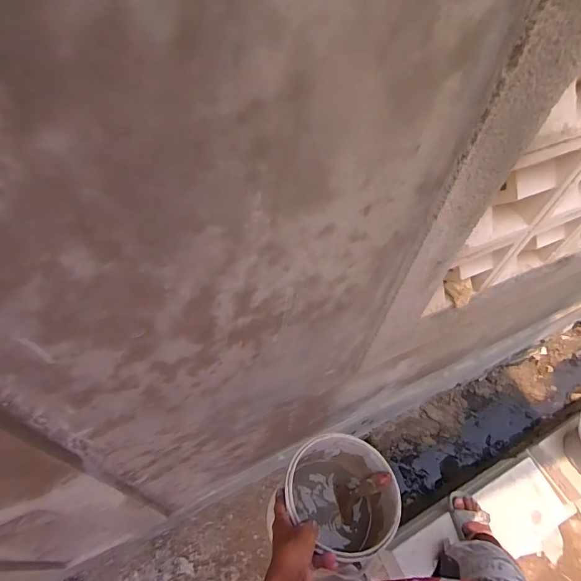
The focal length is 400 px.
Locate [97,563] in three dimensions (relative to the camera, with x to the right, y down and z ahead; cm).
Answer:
(-50.5, 71.5, 103.6)

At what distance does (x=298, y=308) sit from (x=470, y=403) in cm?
164.1

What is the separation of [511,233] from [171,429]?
63.4 cm

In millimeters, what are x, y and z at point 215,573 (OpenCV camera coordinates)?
(-210, 787, 1103)

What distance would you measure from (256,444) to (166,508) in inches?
11.58

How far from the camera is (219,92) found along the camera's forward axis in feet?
0.80

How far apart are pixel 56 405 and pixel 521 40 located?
545mm

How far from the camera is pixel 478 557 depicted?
713mm

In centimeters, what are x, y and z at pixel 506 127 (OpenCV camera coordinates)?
(21.0, -15.9, 38.6)

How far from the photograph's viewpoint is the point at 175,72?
22.3 centimetres

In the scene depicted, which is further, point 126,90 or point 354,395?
point 354,395

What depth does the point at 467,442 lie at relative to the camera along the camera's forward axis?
1722 millimetres

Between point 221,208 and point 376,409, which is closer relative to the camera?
point 221,208

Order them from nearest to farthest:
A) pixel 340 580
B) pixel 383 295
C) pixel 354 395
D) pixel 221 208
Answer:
pixel 221 208 → pixel 383 295 → pixel 340 580 → pixel 354 395

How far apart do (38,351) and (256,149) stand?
25.3 centimetres

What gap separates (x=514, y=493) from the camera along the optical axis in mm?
1207

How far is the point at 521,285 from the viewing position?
2.938 ft

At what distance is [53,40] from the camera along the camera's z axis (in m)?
0.19

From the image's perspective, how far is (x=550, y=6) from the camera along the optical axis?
0.955ft

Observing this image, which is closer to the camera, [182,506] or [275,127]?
[275,127]

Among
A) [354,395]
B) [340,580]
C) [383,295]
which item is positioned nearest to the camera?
[383,295]

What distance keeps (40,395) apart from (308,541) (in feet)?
1.21

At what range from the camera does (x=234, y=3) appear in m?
0.21
